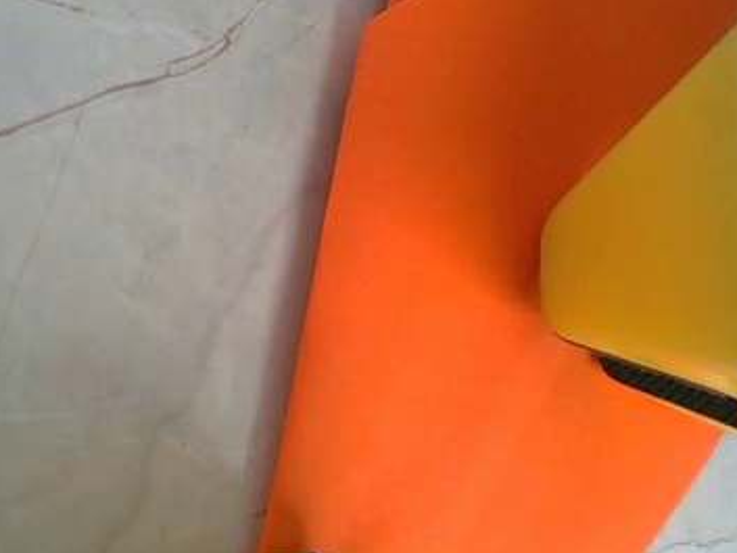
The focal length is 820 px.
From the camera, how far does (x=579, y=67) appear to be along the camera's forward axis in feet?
0.382

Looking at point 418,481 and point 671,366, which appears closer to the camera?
point 671,366

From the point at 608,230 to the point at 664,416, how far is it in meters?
0.058

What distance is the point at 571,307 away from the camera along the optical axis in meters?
0.097

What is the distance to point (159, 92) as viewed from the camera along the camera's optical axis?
0.080 metres

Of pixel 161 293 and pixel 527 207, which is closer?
pixel 161 293

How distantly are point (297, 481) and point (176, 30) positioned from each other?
5.0 centimetres

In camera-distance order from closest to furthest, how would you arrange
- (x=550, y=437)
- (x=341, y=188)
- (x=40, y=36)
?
(x=40, y=36) < (x=341, y=188) < (x=550, y=437)

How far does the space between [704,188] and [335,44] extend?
0.042 m

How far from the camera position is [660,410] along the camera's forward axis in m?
0.136

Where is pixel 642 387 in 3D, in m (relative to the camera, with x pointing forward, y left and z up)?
(0.122, -0.040, -0.016)

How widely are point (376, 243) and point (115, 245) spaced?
0.032 m

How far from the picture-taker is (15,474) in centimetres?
7.3

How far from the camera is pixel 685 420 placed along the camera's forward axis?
14.2cm

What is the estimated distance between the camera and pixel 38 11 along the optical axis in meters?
0.072

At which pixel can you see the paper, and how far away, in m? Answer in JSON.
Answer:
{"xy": [470, 378], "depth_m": 0.109}

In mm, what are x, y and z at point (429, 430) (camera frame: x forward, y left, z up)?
(105, -8, -20)

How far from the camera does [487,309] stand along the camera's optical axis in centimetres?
10.9
